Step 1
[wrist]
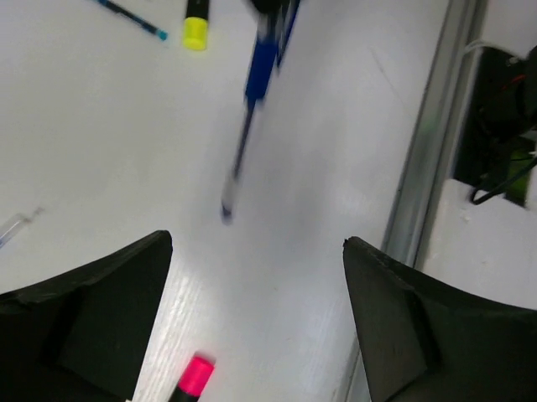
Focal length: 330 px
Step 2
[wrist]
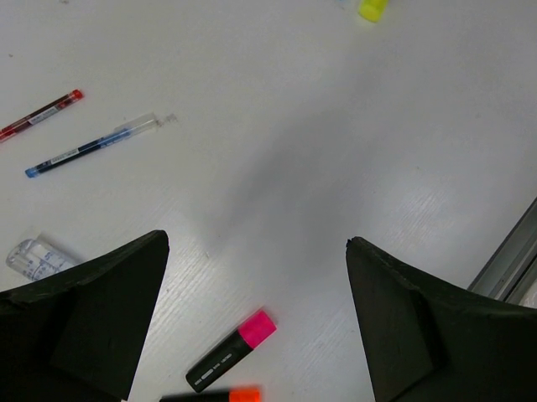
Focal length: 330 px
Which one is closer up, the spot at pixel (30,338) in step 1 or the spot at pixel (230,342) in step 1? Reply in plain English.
The spot at pixel (30,338) in step 1.
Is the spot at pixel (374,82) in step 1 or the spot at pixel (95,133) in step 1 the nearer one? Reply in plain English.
The spot at pixel (95,133) in step 1 is the nearer one.
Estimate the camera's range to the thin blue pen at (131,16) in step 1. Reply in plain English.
About 0.385 m.
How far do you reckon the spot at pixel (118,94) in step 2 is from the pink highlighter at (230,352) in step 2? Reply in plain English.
That's roughly 0.298 m.
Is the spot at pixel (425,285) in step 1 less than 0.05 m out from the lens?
No
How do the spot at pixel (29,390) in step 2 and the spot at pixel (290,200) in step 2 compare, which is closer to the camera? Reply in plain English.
The spot at pixel (29,390) in step 2 is nearer the lens.
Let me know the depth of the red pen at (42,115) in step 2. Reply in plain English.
Roughly 0.339 m.
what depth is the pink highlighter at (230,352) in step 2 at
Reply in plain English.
The depth is 0.339 m.
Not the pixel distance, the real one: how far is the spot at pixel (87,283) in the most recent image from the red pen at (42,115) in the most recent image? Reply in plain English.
Close to 0.333 m.
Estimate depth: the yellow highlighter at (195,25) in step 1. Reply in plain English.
It's roughly 0.382 m from the lens.
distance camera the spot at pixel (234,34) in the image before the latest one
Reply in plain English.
Maybe 0.405 m.
